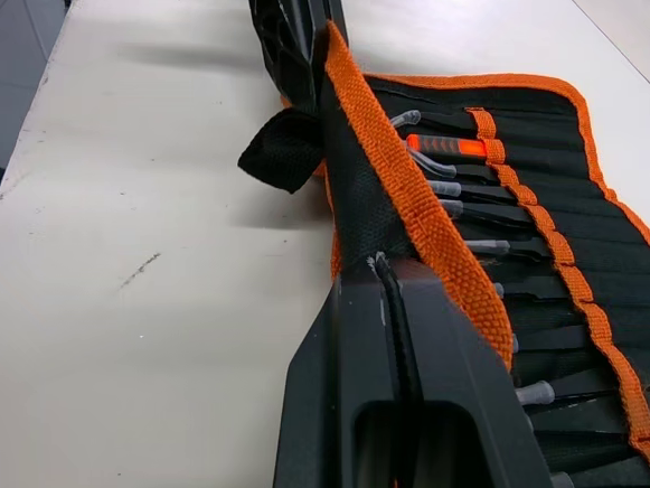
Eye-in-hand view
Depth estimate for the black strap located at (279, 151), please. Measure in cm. 14.5 cm
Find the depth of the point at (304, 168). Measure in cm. 14.6 cm
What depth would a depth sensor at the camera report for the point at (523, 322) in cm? 14.2 cm
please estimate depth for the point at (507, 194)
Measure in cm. 17.8 cm
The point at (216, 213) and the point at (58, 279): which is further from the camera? the point at (216, 213)
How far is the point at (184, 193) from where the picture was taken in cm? 14.5 cm
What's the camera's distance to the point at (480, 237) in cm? 16.1 cm
